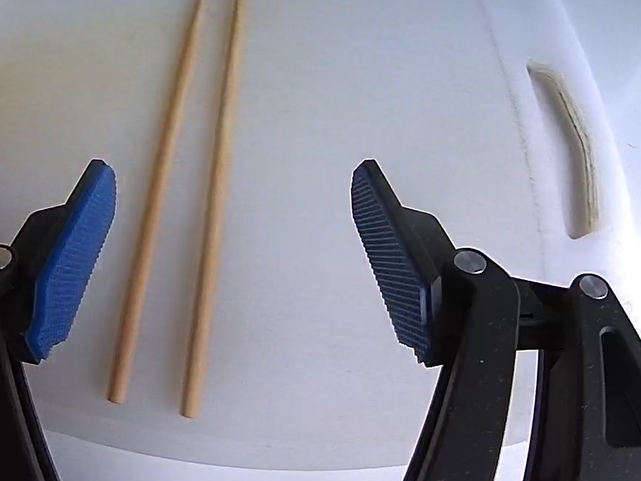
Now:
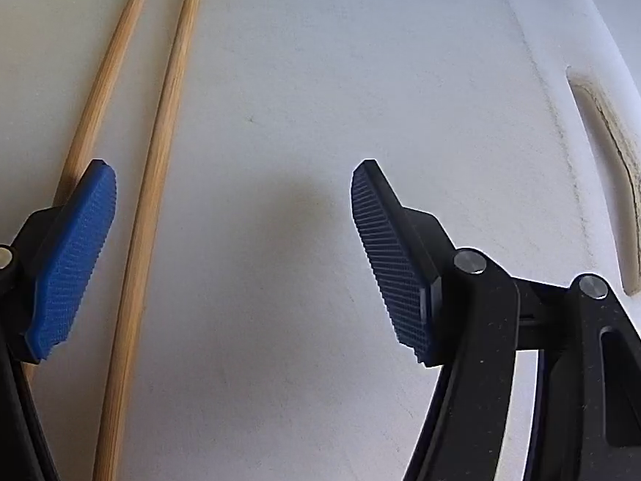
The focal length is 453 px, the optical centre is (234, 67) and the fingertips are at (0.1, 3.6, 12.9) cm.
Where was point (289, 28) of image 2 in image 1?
[312, 44]
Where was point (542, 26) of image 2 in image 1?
[511, 32]
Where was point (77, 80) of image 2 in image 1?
[155, 98]
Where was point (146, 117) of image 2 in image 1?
[209, 131]
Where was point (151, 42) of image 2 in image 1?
[210, 64]
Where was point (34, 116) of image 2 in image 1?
[121, 134]
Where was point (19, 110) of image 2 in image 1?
[107, 128]
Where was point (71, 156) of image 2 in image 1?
[156, 171]
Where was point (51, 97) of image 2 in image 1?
[133, 116]
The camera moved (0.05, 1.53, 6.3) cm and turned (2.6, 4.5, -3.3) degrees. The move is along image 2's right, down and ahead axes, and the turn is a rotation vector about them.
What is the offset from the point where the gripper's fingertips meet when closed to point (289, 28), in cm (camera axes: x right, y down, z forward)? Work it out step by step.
Same point in image 1: (312, 44)
Lens distortion: small
With the camera's turn undone = (312, 44) rotated by (-2.6, -4.5, 3.3) degrees = (276, 68)
Shift in y = 68 − 28 = 40 px
Pixels from centre = 68 − 67 = 1 px
Depth = (focal length × move down − pixels from centre × move ahead) ÷ shift = (453 × 1.53 − 1 × 6.3) ÷ 40 = (693.09 − 6.3) ÷ 40 = 686.79 ÷ 40 = 17.2 cm
Right of the camera = (x − centre x) × depth ÷ focal length = (289 − 234) × 17.2 ÷ 453 = 2.1 cm
Down from the camera = (y − centre y) × depth ÷ focal length = (28 − 67) × 17.2 ÷ 453 = -1.5 cm
Offset = (right, down, depth) − fingertips = (2.1, -1.5, 17.2) − (0.1, 3.6, 12.9) = (2.0, -5.1, 4.3) cm
Would the fingertips close on that exact spot? no
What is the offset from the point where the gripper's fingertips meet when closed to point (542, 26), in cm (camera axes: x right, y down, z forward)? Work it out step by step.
Same point in image 1: (511, 32)
Lens distortion: too large to triangulate
Depth by eye ≈ 16.8 cm
Right of the camera ≈ 13.8 cm
Down from the camera ≈ -1.8 cm
Offset = (right, down, depth) − fingertips = (13.8, -1.8, 16.8) − (0.1, 3.6, 12.9) = (13.7, -5.4, 3.9) cm
Would the fingertips close on that exact spot? no
